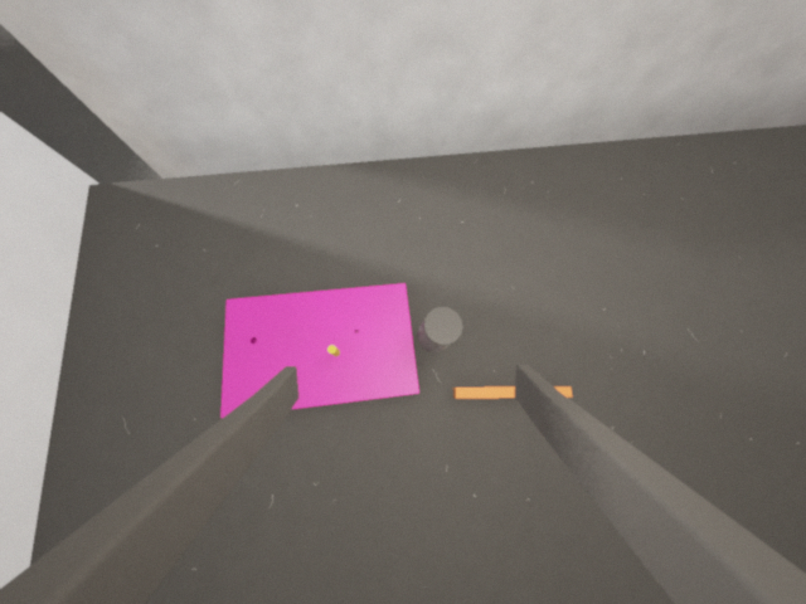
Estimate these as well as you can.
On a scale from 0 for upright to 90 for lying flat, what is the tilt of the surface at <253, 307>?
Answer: Approx. 90°
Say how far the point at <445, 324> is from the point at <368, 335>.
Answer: Approx. 0.09 m
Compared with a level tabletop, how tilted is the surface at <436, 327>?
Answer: Approx. 0°
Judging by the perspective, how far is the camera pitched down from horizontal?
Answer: Approx. 73°
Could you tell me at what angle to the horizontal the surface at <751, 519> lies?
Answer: Approx. 0°
